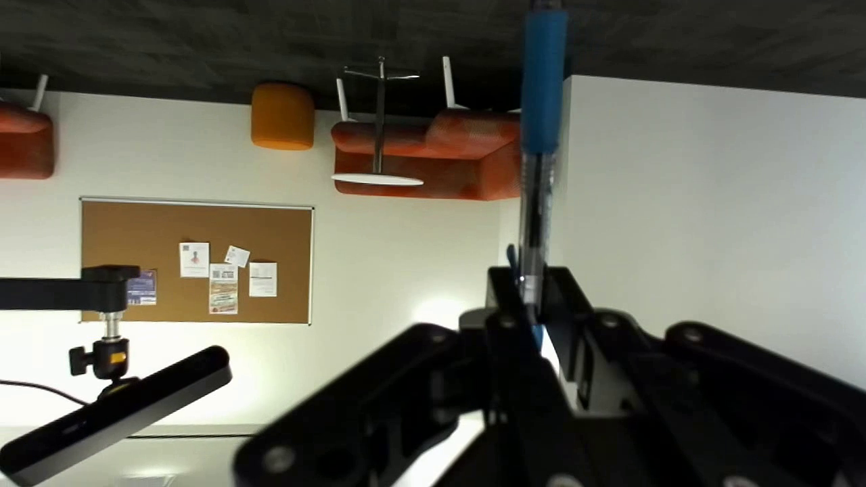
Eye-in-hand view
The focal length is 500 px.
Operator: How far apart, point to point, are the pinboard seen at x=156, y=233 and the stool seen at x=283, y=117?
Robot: around 1.73 metres
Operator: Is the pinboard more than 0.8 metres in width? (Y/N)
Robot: Y
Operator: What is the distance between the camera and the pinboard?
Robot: around 4.77 metres
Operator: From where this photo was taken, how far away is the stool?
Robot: around 4.34 metres
